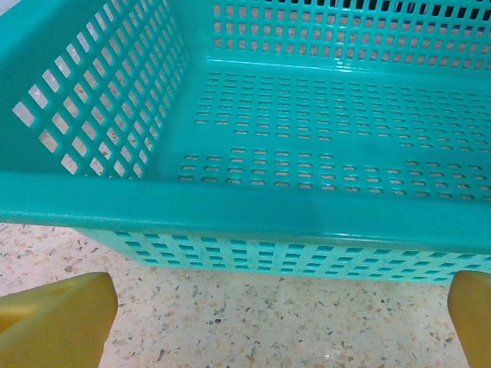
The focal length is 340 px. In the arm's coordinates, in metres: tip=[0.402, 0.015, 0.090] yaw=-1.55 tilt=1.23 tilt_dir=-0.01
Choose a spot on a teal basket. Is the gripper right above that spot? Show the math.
Teal basket: at (333, 116)
Where the gripper would land: (266, 364)
Offset right in the picture ≈ 0.048 m
Offset up in the picture ≈ 0.170 m
Picture right, in the arm's axes = (cos(yaw), sin(yaw)) = (cos(-1.55), sin(-1.55)) = (0.021, -1.000)
Picture up, in the arm's axes = (-sin(yaw), cos(yaw)) = (1.000, 0.021)
Move = offset right × picture right + offset up × picture up = 0.048 × (0.021, -1.000) + 0.170 × (1.000, 0.021) = (0.171, -0.044) m
Target = tip + move = (0.402, 0.015) + (0.171, -0.044) = (0.573, -0.029) m
Length of the move = √(0.171² + (-0.044)²) = 0.177 m
Lined up (within 0.02 m)? 0.177 ≥ 0.02, so no
